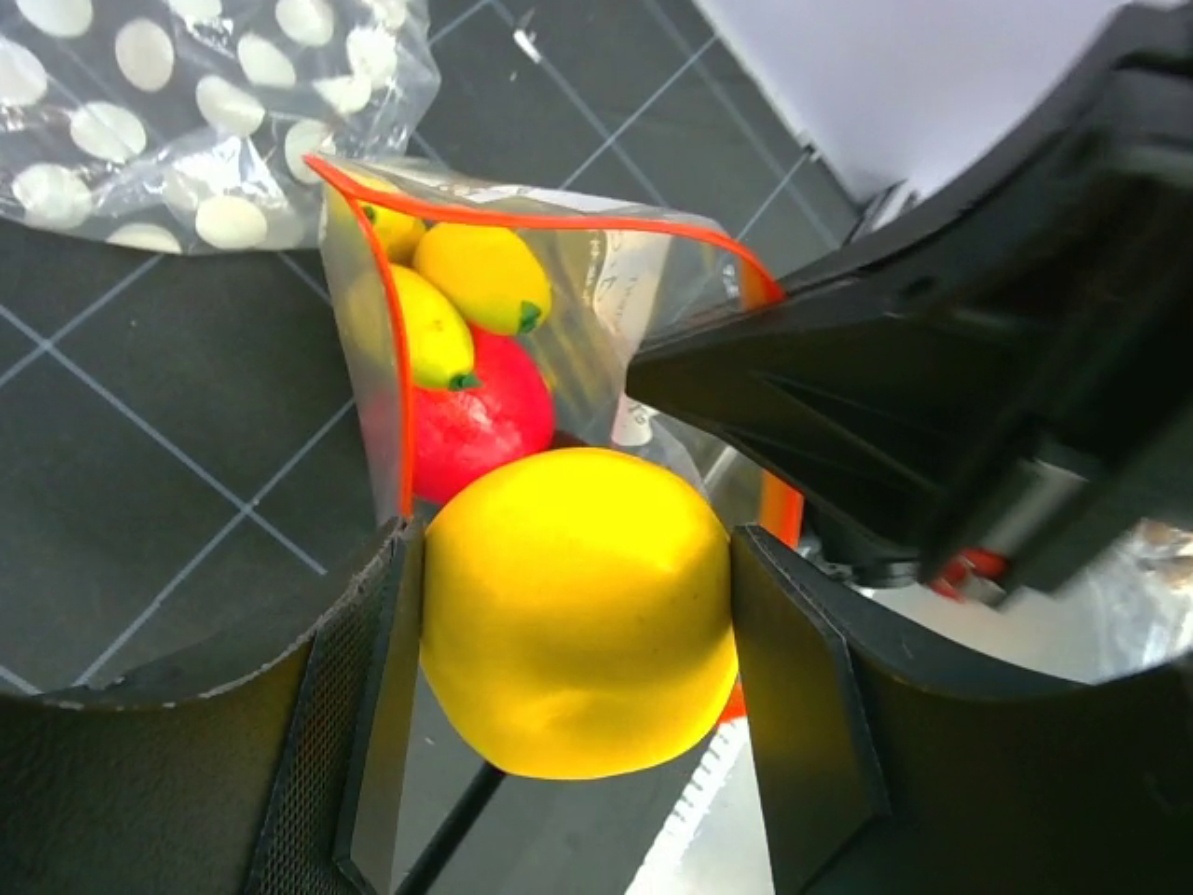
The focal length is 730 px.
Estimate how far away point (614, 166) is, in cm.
46.8
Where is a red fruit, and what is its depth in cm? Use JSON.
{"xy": [474, 429], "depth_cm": 30.3}
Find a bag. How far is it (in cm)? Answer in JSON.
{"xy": [159, 125], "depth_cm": 33.4}
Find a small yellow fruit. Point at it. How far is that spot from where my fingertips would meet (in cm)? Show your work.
Where the fingertips would meet: at (581, 541), depth ≈ 14.9 cm
Small yellow fruit: at (582, 657), depth ≈ 13.2 cm
Forward = object depth − fingertip depth = 13.2 − 14.9 = -1.7 cm
Right of the fingertips ≈ 0.0 cm
Down from the fingertips ≈ 1.9 cm
Straight-line distance = √(forward² + right² + down²) = √((-1.7)² + 0.0² + 1.9²) = 2.5 cm
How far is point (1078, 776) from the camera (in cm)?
4.8
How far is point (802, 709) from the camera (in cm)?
9.8
